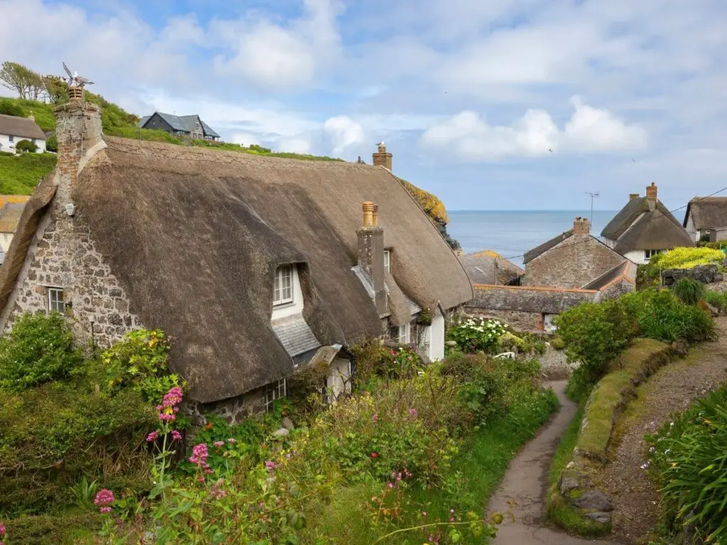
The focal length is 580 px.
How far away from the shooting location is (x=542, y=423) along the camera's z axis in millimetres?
14031

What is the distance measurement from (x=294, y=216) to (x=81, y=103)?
6.15m

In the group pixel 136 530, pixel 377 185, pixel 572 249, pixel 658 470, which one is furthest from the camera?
pixel 572 249

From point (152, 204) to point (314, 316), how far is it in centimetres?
427

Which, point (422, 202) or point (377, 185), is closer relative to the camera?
point (377, 185)

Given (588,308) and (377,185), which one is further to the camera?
(377,185)

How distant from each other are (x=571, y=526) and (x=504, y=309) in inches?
889

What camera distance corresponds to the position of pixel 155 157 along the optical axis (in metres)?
13.2

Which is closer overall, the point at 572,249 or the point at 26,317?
the point at 26,317

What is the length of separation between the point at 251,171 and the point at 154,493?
12.8 m

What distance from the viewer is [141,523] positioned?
6578mm

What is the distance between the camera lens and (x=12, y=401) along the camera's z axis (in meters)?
9.31

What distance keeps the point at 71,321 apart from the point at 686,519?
1103 cm

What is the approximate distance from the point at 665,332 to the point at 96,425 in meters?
13.2

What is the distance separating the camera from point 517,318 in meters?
29.6

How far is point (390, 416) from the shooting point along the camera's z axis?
9.08 m

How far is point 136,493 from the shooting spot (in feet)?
29.4

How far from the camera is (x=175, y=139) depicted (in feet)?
196

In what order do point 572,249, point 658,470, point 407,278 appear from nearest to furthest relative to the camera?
point 658,470
point 407,278
point 572,249

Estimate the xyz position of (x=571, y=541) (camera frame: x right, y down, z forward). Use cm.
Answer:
(268, 346, 749)

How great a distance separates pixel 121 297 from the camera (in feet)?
35.7

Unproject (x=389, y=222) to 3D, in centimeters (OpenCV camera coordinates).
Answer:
(93, -180, 2092)

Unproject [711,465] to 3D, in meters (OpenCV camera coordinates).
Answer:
(3.46, 1.92, 5.79)
